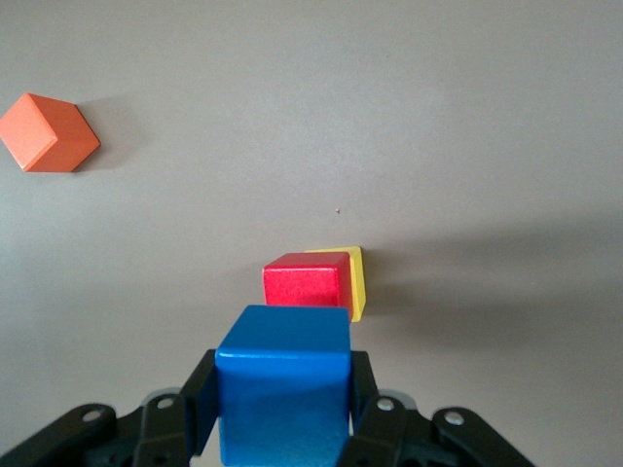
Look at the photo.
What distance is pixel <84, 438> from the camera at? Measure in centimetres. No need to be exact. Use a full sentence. The camera depth at pixel <84, 438> is 10 centimetres.
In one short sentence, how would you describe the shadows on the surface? Soft, blurry shadows fall to the right of the objects.
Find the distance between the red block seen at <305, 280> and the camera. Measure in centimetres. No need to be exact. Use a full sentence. From the viewpoint of this photo, the red block seen at <305, 280> is 22 centimetres away.
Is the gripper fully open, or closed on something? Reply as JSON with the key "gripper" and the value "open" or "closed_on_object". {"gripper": "closed_on_object"}
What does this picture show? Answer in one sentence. A black robotic gripper holds a blue block above a plain grey surface, with red and yellow blocks just beyond it and an orange block off to the upper left.
